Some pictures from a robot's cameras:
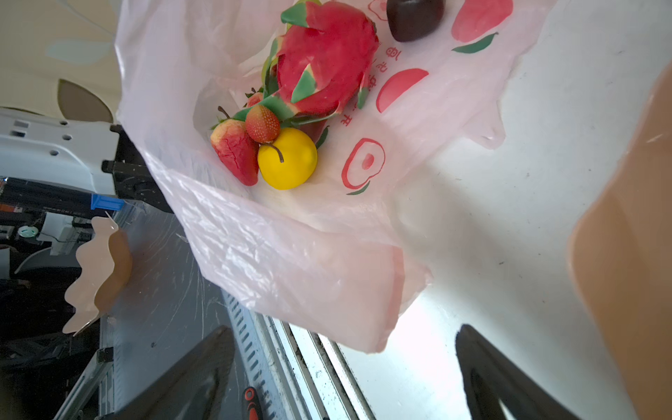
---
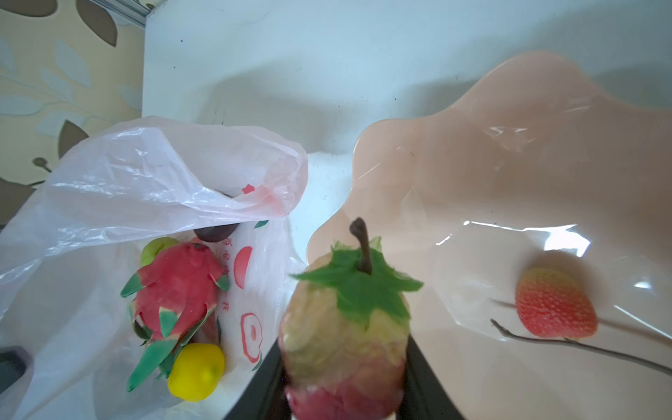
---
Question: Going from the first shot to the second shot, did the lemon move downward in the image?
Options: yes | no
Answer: yes

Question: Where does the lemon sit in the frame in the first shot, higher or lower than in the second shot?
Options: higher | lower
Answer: higher

